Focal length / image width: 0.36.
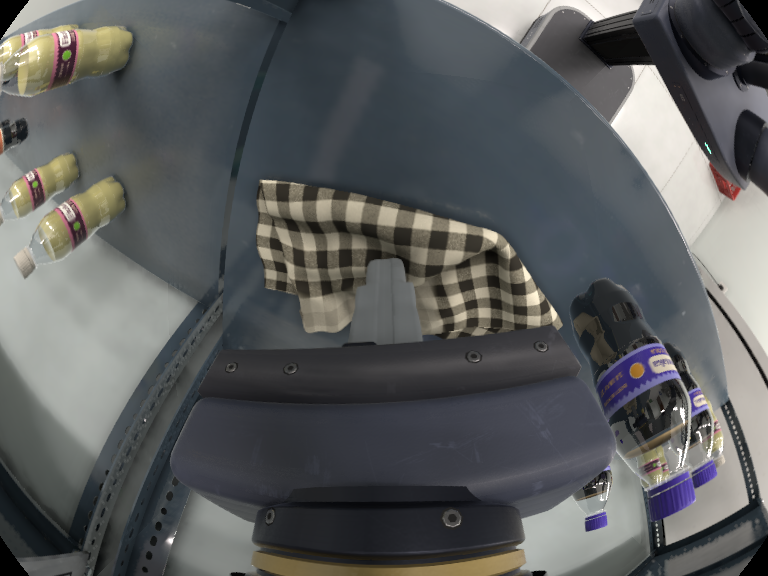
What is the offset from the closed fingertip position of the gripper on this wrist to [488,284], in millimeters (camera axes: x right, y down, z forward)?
(70, 6, 15)

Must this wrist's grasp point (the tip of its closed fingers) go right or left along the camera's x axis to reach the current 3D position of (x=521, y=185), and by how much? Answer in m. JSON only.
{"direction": "right", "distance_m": 0.078}

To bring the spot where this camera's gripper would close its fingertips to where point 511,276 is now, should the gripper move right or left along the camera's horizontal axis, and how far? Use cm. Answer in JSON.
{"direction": "right", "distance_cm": 7.7}

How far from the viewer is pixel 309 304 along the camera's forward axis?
203mm

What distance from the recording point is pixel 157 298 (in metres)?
0.308

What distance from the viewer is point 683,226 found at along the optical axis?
41.34 inches

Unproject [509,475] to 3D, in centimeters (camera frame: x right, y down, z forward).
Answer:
(2.4, 3.6, 4.0)

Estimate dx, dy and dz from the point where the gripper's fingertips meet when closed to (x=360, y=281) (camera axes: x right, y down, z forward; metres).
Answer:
(-0.017, 0.004, 0.018)

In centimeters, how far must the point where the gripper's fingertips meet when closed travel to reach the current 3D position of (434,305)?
5.0

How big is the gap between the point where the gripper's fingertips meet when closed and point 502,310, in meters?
0.088

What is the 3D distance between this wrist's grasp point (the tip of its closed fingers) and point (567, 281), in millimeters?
133

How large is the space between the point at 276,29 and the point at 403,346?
228 millimetres

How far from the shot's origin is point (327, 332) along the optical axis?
0.237 meters

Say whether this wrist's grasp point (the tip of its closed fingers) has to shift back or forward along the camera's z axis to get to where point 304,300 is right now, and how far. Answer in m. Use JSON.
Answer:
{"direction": "forward", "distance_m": 0.035}

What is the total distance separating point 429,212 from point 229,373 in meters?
0.134

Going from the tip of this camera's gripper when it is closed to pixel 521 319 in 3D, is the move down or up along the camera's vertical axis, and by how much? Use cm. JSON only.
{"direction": "down", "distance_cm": 3.1}

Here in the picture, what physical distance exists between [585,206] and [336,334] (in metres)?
0.217

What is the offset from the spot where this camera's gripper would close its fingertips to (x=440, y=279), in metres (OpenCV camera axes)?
(0.036, 0.003, 0.017)

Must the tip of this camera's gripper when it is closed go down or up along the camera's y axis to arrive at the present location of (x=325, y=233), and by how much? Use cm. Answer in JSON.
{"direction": "up", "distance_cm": 2.6}

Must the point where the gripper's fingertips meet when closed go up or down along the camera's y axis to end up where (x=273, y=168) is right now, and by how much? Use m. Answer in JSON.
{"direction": "up", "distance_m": 0.066}
